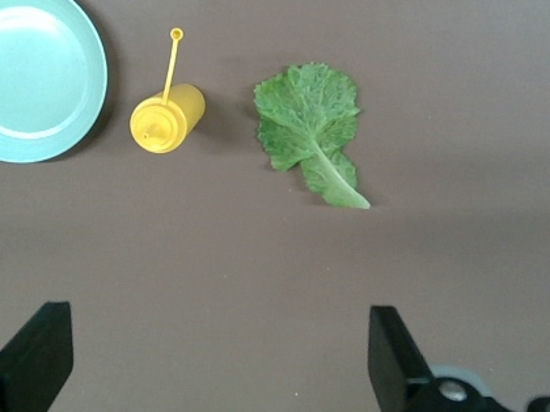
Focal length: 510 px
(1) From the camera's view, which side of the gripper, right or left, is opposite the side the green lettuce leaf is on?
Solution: left
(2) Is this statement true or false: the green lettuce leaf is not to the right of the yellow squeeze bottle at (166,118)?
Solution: false
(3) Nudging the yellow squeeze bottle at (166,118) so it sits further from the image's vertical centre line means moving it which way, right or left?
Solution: left
